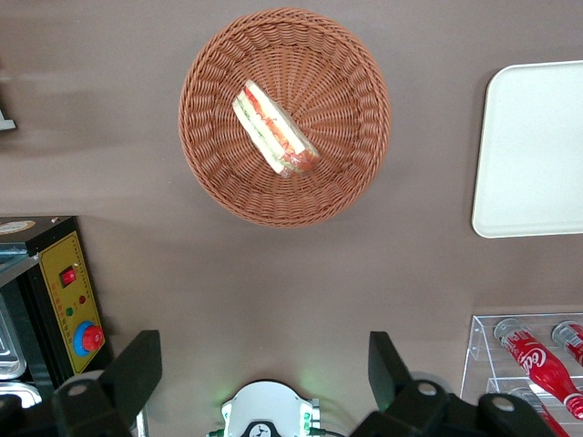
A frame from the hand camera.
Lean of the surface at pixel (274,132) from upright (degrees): 46°
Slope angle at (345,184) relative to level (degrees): 58°
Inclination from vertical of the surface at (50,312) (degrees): 18°
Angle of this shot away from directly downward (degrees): 20°
